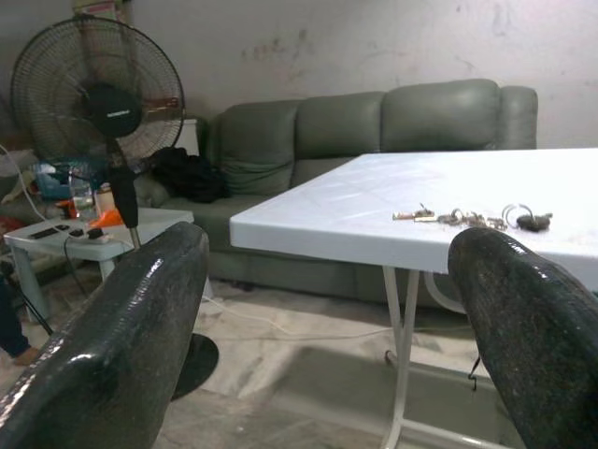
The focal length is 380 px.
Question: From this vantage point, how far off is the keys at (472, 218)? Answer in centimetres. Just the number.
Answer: 49.4

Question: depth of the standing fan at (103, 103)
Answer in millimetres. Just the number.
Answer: 929

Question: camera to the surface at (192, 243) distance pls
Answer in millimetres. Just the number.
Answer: 87

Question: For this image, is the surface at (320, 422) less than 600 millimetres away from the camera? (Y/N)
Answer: N.

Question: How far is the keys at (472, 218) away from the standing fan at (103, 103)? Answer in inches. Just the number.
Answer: 34.6

